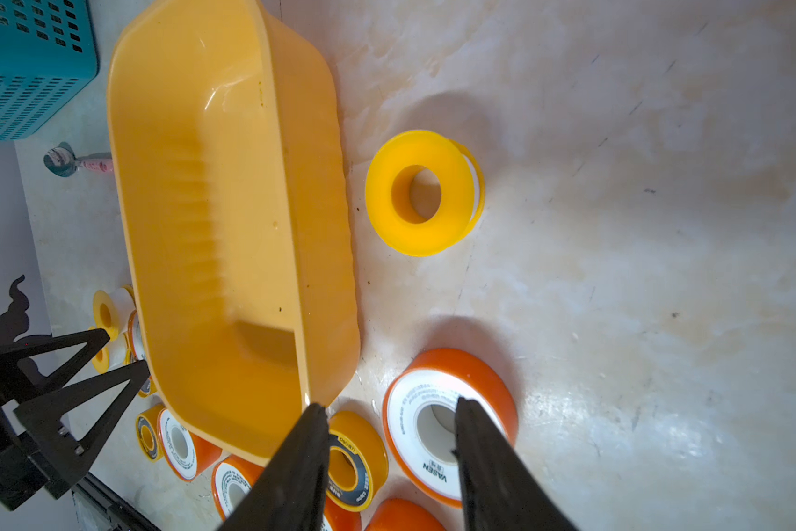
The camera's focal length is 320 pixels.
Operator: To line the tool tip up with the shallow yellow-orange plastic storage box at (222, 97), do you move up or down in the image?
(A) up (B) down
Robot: (A)
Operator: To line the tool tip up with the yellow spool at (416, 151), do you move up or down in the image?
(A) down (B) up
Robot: (B)
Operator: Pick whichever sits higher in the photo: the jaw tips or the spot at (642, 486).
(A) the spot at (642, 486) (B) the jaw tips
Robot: (B)
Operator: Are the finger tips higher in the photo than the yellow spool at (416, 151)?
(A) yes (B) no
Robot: (B)
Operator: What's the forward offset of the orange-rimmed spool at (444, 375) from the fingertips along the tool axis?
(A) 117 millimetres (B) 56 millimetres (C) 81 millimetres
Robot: (B)
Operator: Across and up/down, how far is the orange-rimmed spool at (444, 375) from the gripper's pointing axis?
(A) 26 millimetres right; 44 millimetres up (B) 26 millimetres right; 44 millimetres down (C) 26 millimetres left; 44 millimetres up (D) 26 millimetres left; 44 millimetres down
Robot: (B)
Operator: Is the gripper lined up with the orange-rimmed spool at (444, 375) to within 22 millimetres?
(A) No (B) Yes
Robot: (A)
